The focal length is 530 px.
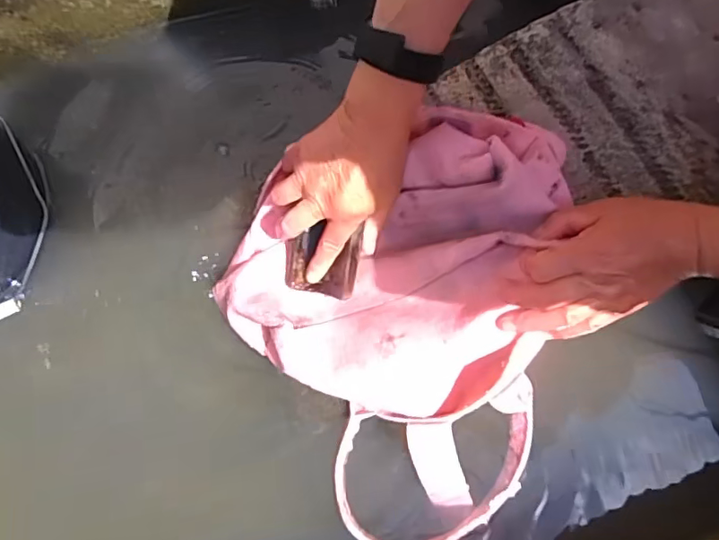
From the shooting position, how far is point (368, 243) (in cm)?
47.7

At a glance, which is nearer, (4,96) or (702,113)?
(702,113)

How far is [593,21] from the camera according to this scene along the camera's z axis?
1.517 feet

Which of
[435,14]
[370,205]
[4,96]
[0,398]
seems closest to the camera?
[435,14]

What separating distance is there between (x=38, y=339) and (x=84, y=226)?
0.119 metres

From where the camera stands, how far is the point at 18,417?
19.03 inches

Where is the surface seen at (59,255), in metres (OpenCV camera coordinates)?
(-0.299, -0.015, 0.520)

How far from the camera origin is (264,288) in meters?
0.485

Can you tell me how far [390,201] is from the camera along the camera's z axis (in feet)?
1.429

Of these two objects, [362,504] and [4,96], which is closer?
[362,504]

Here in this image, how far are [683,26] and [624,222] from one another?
213 mm

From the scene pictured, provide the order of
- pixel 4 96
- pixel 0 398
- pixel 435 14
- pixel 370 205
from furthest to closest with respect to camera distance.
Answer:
pixel 4 96, pixel 0 398, pixel 370 205, pixel 435 14

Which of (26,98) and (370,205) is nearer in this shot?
(370,205)

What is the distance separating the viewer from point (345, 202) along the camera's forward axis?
1.404 ft

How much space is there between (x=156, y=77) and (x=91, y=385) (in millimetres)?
330

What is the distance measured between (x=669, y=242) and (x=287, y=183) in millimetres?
295

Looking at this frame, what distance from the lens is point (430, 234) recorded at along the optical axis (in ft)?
1.577

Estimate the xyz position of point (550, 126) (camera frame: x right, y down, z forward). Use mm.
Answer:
(165, -124, 461)

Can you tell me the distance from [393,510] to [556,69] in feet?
1.353

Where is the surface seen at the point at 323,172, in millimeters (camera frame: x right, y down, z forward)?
(-30, -78, 425)

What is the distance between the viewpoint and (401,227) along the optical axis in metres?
0.485

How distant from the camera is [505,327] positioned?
42.7 centimetres

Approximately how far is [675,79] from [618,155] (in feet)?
0.259
